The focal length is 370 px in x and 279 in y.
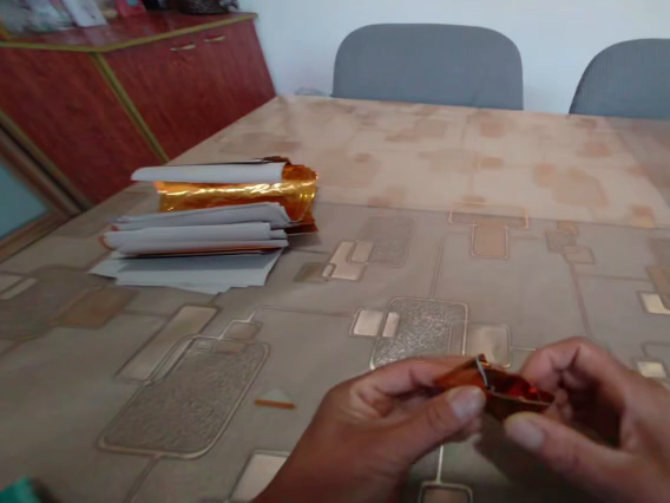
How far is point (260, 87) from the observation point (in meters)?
1.636

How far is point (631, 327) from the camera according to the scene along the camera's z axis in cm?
26.9

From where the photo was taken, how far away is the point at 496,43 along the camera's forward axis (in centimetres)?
60.3

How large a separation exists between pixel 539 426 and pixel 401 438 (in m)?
0.063

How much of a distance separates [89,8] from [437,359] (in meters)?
1.637

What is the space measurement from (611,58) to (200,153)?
752 millimetres

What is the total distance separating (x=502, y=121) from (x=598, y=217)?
324 mm

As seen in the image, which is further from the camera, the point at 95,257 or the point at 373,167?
the point at 373,167

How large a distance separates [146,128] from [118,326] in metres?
1.151

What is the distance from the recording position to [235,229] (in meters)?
0.358

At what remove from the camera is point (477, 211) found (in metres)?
0.397

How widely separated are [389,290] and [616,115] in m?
0.647

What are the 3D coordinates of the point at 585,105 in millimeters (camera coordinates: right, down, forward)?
(476, -367, 570)

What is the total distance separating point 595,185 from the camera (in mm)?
404

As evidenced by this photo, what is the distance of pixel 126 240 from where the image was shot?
37.1 cm

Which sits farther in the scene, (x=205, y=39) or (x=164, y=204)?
(x=205, y=39)

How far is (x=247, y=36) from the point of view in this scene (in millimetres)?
1469

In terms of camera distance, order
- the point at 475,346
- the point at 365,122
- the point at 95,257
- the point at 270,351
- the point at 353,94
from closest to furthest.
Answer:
the point at 475,346
the point at 270,351
the point at 95,257
the point at 365,122
the point at 353,94

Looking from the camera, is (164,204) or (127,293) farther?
(164,204)

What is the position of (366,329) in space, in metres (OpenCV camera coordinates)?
(0.028, 0.078, 0.319)

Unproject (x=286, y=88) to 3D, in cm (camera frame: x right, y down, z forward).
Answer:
(-23.4, -97.5, 167.3)

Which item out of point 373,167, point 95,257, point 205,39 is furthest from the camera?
point 205,39

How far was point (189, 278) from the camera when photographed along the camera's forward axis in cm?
38.7
